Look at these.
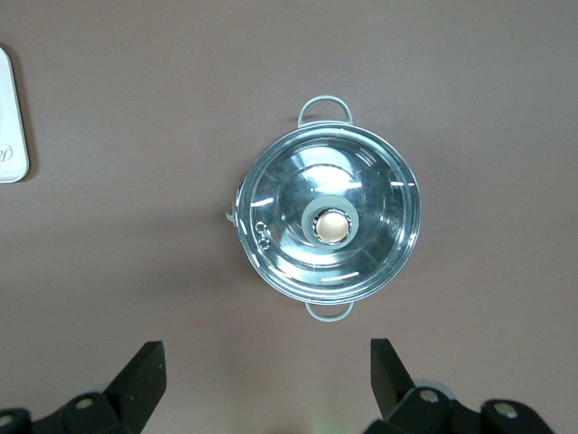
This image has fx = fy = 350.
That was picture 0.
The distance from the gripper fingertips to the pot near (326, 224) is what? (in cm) 25.4 cm.
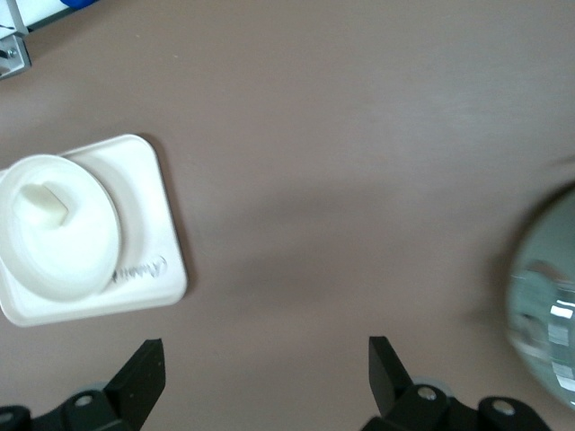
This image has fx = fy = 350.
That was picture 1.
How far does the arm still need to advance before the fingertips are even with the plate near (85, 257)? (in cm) 30.7 cm.
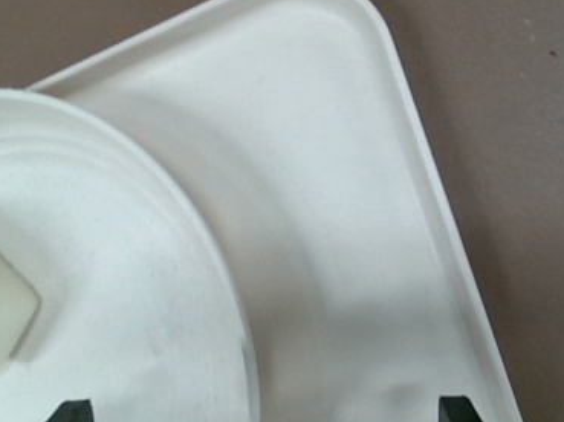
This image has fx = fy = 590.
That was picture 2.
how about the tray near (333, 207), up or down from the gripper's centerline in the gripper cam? Up.
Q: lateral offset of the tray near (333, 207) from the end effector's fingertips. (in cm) 2.0 cm to the right.
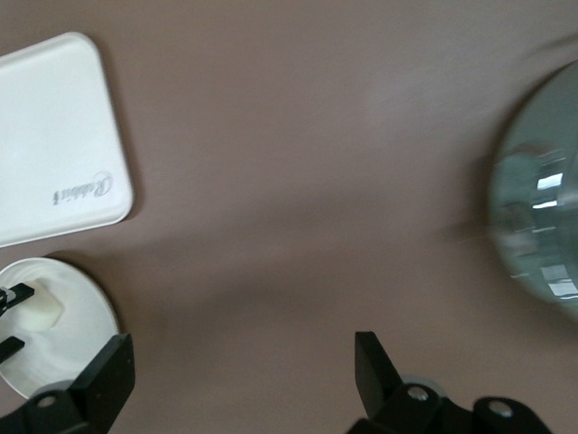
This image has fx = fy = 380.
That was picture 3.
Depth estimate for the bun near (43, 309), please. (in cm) 45.8 cm.
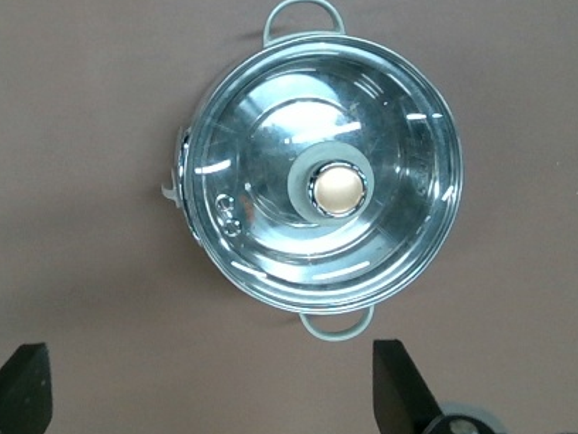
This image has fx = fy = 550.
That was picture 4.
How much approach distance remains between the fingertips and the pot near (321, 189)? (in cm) 25.4 cm.
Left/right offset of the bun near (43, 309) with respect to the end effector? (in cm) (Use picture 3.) 26.5 cm to the left.
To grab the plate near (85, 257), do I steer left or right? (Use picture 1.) Left.
